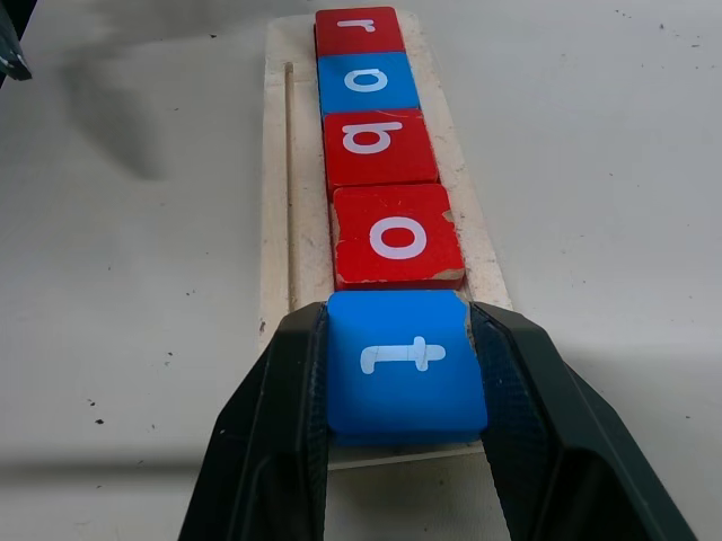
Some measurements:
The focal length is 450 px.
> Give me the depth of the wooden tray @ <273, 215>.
About 12.4 centimeters
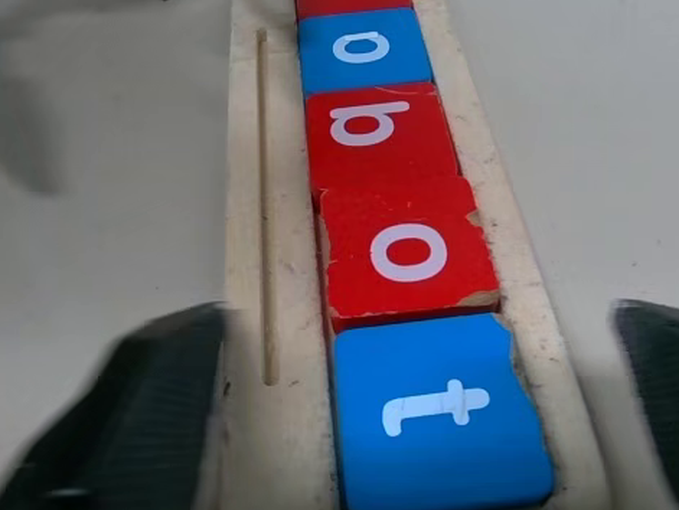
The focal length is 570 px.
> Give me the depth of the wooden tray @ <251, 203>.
About 12.4 centimeters
